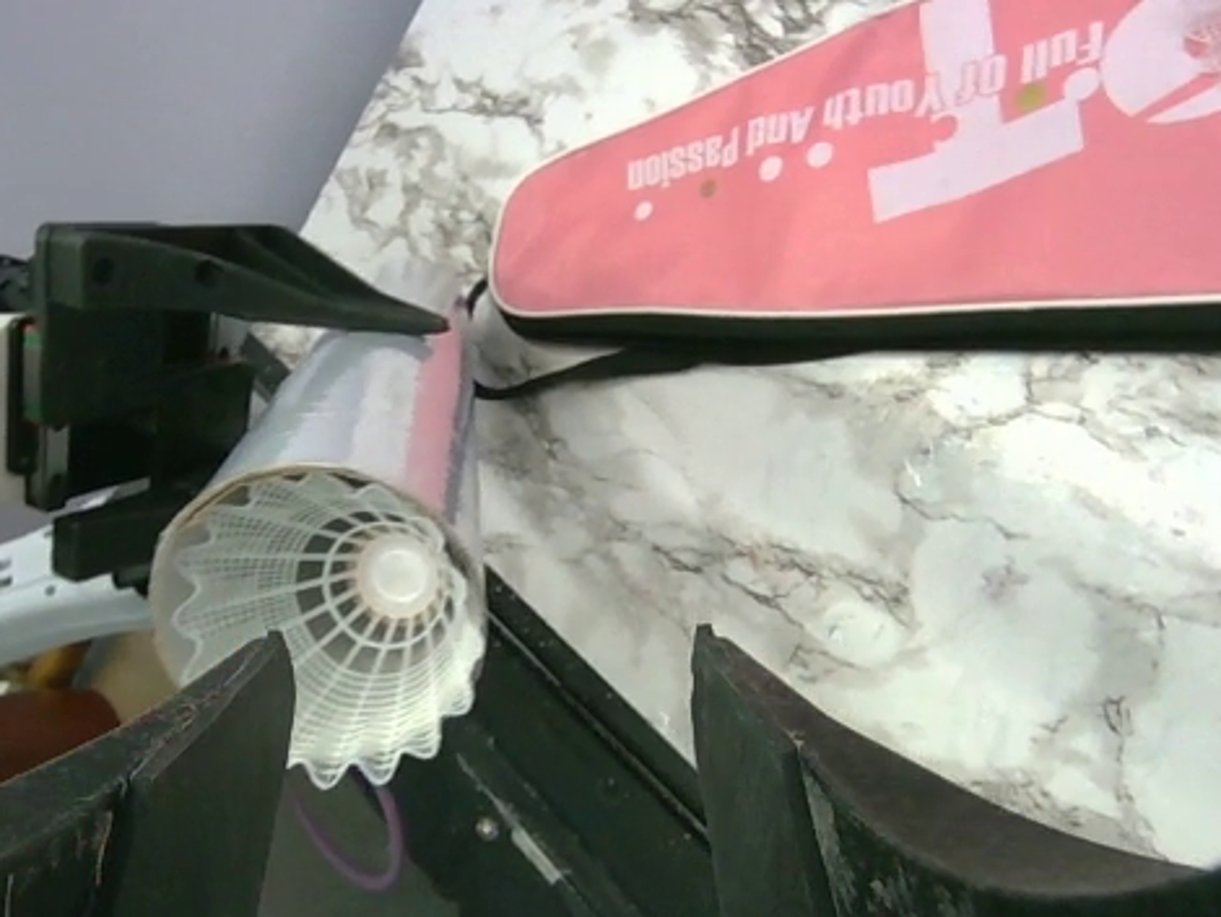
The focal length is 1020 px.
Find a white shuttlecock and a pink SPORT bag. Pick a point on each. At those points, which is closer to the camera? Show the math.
White shuttlecock: pixel (326, 559), depth ≈ 20.8 cm
Pink SPORT bag: pixel (1087, 146), depth ≈ 38.2 cm
Depths: 20.8 < 38.2
Closer: white shuttlecock
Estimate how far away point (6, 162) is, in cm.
65.8
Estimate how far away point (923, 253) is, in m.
0.42
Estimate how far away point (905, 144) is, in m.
0.43
